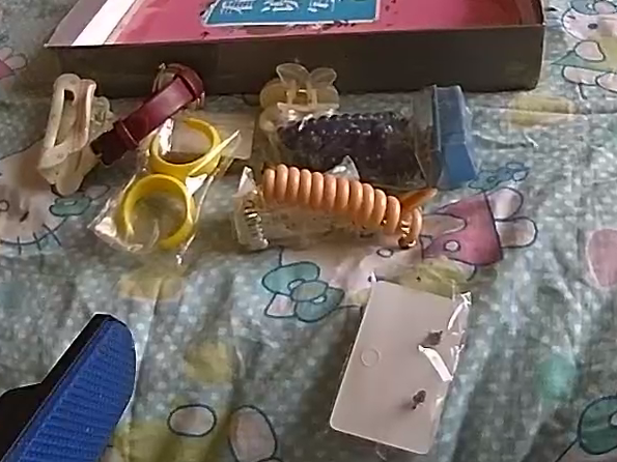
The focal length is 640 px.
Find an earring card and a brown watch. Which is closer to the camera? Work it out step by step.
Earring card: at (402, 370), depth ≈ 23.3 cm
Brown watch: at (153, 116), depth ≈ 30.6 cm
Compare the depths: 23.3 < 30.6
Closer to the camera: earring card
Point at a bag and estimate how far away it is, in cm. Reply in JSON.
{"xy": [356, 142], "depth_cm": 31.1}
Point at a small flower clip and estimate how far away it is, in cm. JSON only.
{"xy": [299, 87], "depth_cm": 33.7}
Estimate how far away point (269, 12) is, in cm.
42.6
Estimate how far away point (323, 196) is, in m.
0.276
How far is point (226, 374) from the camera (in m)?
0.243
